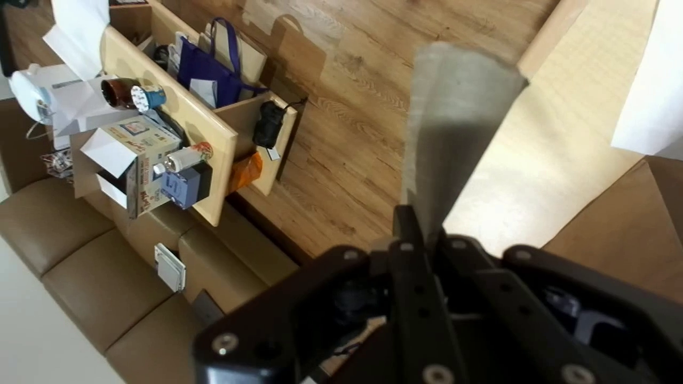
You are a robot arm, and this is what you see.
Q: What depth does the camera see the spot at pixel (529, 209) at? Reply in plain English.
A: Around 0.51 m.
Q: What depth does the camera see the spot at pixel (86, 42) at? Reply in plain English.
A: Around 1.59 m.
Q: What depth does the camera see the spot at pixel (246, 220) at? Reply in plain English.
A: Around 2.31 m.
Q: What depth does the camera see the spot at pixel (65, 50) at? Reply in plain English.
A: Around 1.67 m.
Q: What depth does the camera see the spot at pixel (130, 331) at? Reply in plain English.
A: Around 2.39 m.
